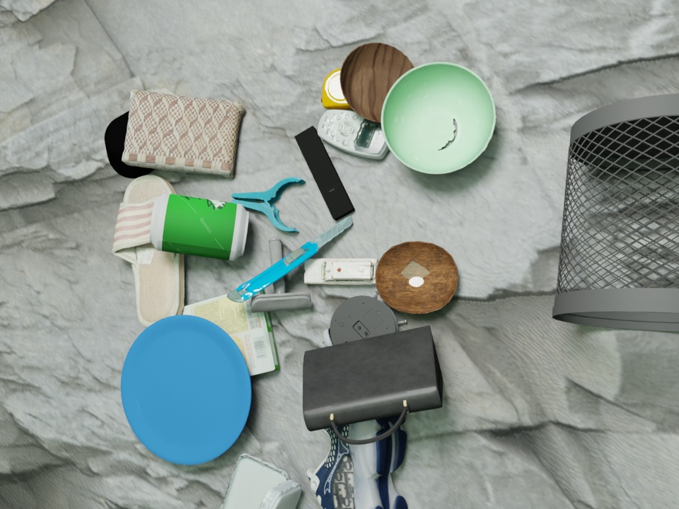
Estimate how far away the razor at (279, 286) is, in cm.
97.4
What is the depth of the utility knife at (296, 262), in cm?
94.6
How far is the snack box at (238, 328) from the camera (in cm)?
100.7
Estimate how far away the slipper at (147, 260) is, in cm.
104.7
